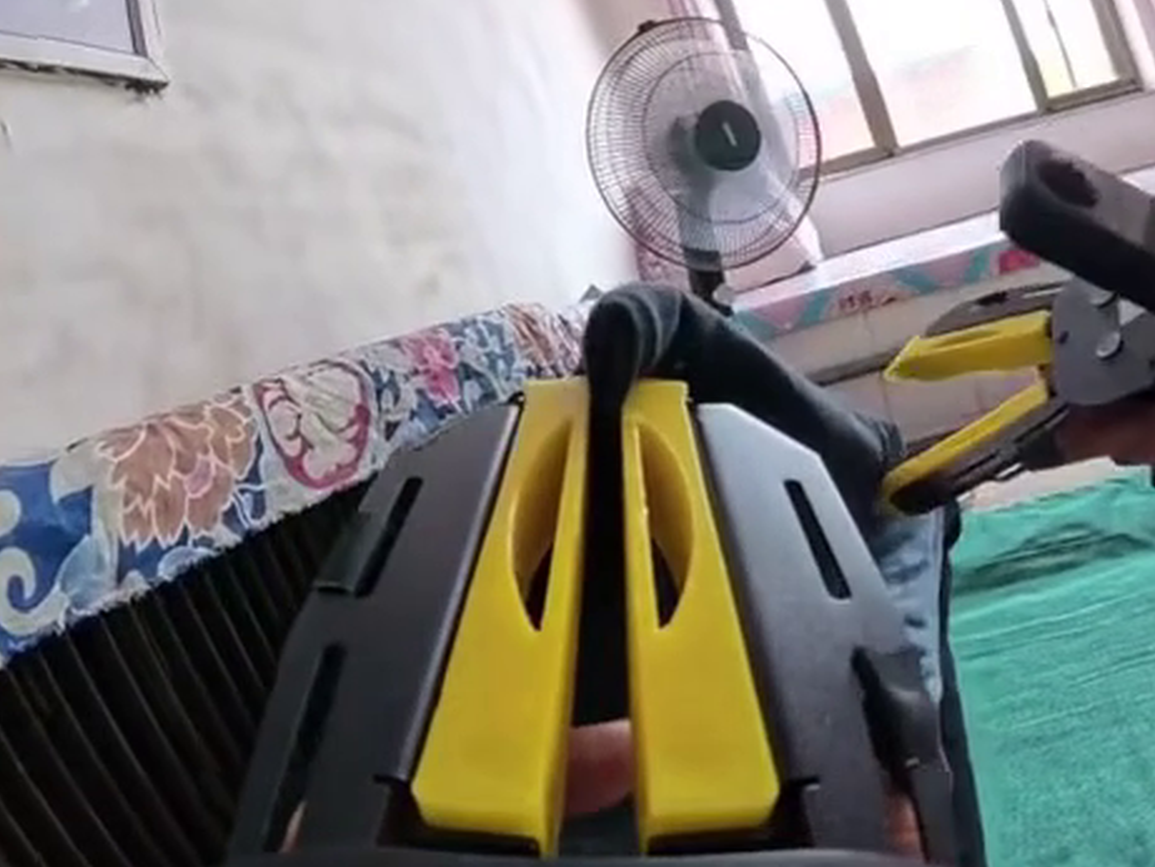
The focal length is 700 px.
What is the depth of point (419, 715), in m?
0.069
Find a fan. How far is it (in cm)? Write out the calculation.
Position in the image: (702, 141)
Edge pixels: (619, 50), (787, 236)
Size in the image = sqrt((787 - 619)^2 + (236 - 50)^2) = 251 px
Real size ≈ 50.7 cm
Distance = focal length * real size / size in the image = 700 * 50.7 / 251 = 141.4 cm
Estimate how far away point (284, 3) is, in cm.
102.6
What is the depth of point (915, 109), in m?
3.070
